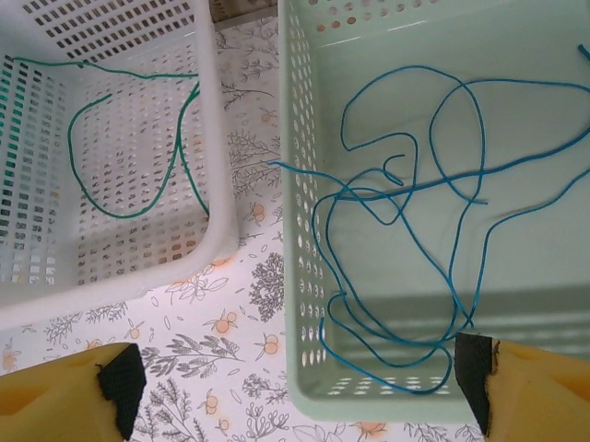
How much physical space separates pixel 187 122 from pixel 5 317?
0.767 feet

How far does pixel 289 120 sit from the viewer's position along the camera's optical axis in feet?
0.838

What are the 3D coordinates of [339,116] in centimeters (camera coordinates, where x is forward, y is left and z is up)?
(33.3, -3.9, 9.7)

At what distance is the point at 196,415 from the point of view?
0.959 ft

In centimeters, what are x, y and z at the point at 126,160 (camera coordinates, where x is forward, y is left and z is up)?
(38.8, 18.5, 6.5)

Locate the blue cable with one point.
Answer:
(369, 195)

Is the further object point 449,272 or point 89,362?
point 449,272

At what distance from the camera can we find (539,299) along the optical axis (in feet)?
0.811

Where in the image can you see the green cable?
[138,75]

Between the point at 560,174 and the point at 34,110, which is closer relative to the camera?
the point at 560,174

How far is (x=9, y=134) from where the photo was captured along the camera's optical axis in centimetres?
37.5

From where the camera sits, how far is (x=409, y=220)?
28.8 cm

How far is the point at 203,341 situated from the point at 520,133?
0.313 metres

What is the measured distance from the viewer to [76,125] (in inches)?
16.86

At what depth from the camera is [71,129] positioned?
427 millimetres

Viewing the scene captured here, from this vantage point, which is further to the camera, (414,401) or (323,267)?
(323,267)

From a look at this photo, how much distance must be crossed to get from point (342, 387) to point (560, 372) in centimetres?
17.4

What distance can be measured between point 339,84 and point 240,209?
0.500ft

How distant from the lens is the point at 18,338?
36.7 cm
